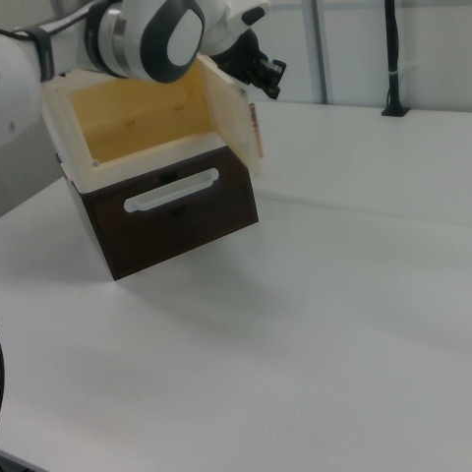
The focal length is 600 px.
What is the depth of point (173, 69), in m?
0.754
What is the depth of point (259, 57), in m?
0.909
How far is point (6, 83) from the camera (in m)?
0.569
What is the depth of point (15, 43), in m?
0.596
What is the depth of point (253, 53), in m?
0.895
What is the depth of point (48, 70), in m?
0.733
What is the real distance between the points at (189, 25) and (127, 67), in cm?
9.5
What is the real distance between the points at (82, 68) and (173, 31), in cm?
15.0
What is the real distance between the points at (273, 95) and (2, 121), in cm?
51.6
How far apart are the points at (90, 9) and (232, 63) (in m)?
0.207
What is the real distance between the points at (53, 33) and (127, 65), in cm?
9.3
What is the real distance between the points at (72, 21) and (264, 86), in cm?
31.8
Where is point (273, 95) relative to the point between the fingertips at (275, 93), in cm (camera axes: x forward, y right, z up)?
-1.4, -0.3, -0.7
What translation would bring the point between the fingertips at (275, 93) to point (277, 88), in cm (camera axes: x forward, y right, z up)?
-2.2, 0.5, 0.5
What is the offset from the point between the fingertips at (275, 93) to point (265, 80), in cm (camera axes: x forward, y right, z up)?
-4.7, -1.4, 1.1
